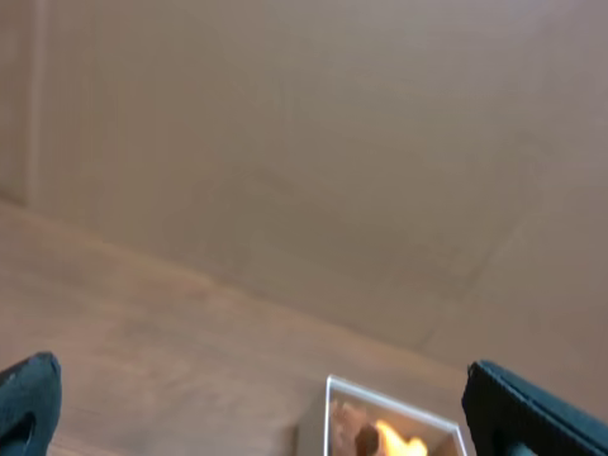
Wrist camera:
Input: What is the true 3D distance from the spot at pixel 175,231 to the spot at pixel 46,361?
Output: 668 mm
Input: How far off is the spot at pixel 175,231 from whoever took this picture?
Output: 728 mm
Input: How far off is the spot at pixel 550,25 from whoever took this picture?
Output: 565 mm
